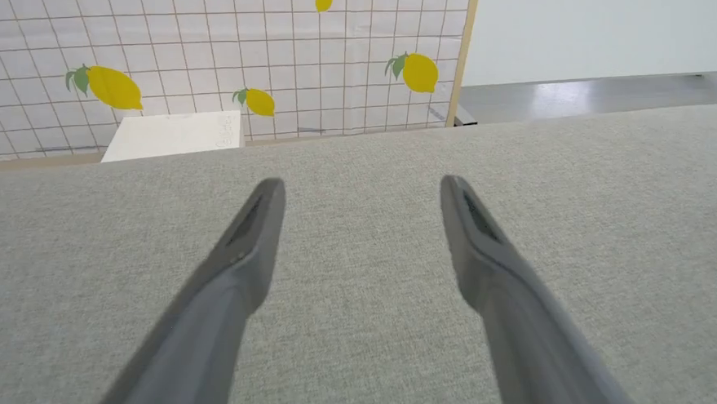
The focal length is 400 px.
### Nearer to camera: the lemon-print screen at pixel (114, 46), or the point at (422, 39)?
lemon-print screen at pixel (114, 46)

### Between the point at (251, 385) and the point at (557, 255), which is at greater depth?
point at (557, 255)

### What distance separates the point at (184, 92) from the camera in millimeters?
729

